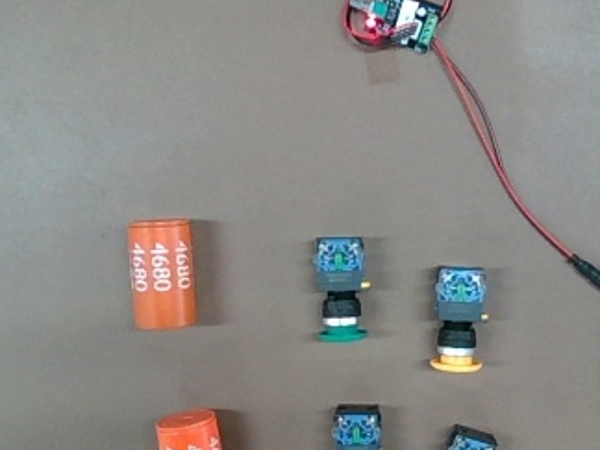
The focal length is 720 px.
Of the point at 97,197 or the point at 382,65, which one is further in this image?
the point at 97,197

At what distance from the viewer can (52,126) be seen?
580 millimetres

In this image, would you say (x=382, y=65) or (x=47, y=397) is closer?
(x=382, y=65)

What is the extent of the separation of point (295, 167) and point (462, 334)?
0.177 metres

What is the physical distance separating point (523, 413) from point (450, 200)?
17.6cm

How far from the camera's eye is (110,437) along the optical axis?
588mm

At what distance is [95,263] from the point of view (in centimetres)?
58.2

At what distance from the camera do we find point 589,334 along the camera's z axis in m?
0.528

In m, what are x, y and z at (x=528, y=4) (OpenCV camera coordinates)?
(0.166, -0.159, 0.523)

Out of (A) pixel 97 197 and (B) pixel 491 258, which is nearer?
(B) pixel 491 258

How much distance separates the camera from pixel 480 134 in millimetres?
533

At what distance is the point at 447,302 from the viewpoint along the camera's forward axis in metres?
0.515

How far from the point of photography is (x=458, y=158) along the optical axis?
536 millimetres

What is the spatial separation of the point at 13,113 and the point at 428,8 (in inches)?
12.80

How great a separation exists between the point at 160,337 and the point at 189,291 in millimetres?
61

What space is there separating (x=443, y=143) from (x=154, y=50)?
0.228 meters

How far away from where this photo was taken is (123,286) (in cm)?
58.0

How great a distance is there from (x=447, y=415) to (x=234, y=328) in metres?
0.182

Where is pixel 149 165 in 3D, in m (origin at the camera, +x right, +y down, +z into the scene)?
(-0.115, -0.044, 0.572)

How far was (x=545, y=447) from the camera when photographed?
53.8cm

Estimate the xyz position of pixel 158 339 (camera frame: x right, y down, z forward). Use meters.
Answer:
(-0.113, 0.092, 0.579)
